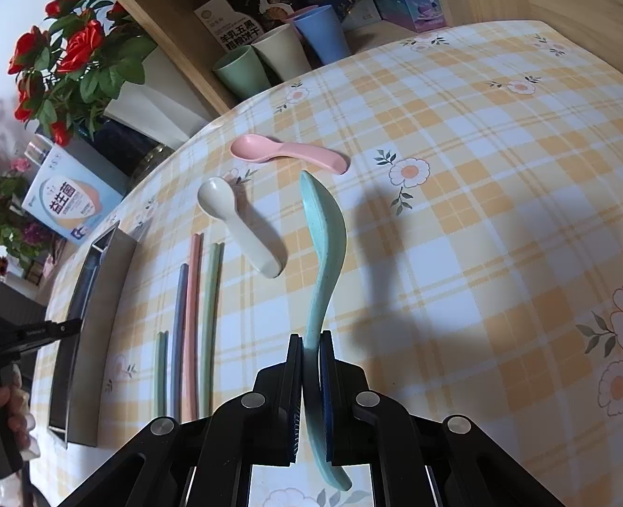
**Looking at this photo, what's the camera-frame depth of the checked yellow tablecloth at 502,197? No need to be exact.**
15 cm

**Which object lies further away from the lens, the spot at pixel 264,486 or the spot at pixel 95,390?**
the spot at pixel 95,390

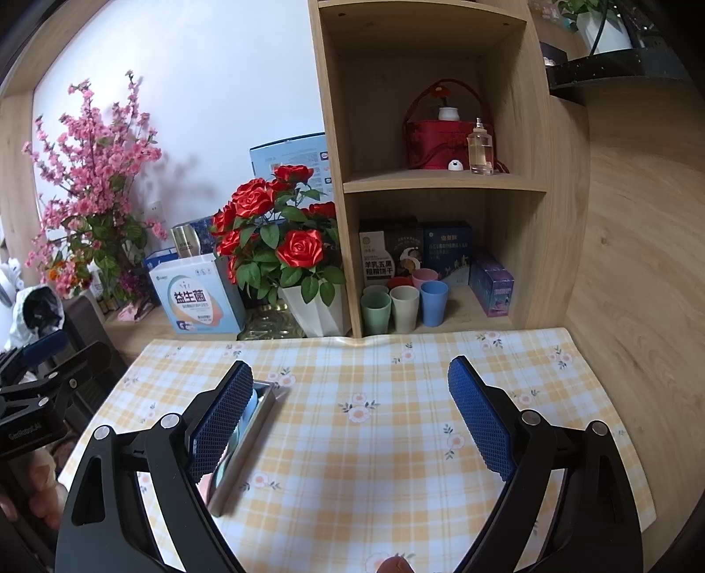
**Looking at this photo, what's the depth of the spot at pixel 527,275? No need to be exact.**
54 cm

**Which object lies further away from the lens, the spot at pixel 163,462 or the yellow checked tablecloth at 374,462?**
the yellow checked tablecloth at 374,462

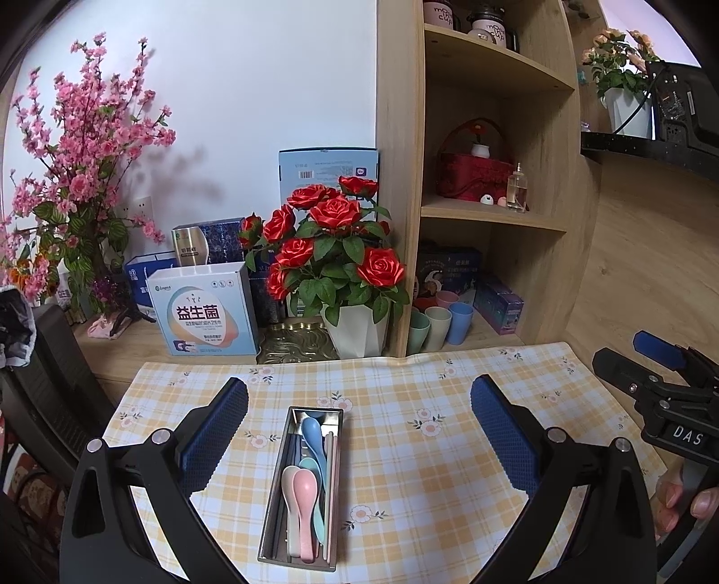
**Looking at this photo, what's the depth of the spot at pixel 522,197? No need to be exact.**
56 cm

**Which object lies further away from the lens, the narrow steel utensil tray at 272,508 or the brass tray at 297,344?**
the brass tray

